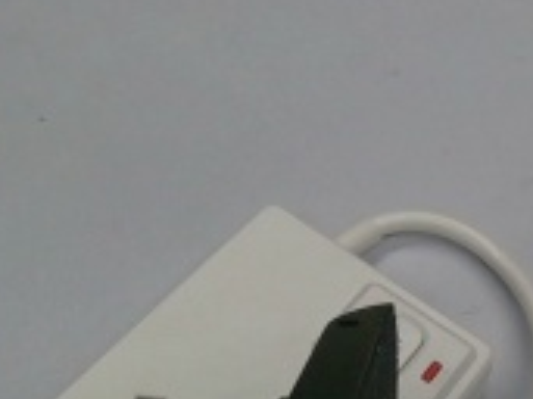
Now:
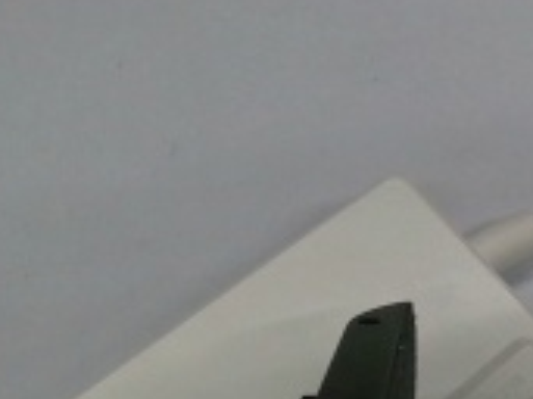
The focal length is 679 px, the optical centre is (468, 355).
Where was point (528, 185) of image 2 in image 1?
[370, 204]
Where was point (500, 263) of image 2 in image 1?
[358, 253]
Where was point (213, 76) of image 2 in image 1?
[138, 175]
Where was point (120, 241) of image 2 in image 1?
[93, 292]
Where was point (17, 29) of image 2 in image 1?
out of view
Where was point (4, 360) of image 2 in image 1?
[26, 383]
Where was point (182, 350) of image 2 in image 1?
[154, 333]
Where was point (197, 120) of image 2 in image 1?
[132, 205]
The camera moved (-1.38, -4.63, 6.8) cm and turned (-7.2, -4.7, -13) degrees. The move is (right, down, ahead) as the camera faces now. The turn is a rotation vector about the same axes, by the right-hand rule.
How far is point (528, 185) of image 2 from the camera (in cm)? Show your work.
Match in image 1: (370, 204)
Lens distortion: small
Corrected for the turn = (370, 204) rotated by (7.2, 4.7, 13) degrees = (471, 101)
Disparity in y = 101 - 185 = -84 px
Pixels from centre = 101 - 355 = -254 px
Depth = (focal length * move down - pixels from centre * move ahead) / disparity = (679 * (-4.63) - (-254) * 6.8) / (-84) = (-3143.77 - (-1727.2)) / (-84) = -1416.57 / (-84) = 16.9 cm
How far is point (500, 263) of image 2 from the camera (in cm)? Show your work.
Match in image 1: (358, 253)
Lens distortion: small
Corrected for the turn = (358, 253) rotated by (7.2, 4.7, 13) degrees = (448, 149)
Disparity in y = 149 - 263 = -114 px
Pixels from centre = 149 - 355 = -206 px
Depth = (focal length * move down - pixels from centre * move ahead) / disparity = (679 * (-4.63) - (-206) * 6.8) / (-114) = (-3143.77 - (-1400.8)) / (-114) = -1742.97 / (-114) = 15.3 cm
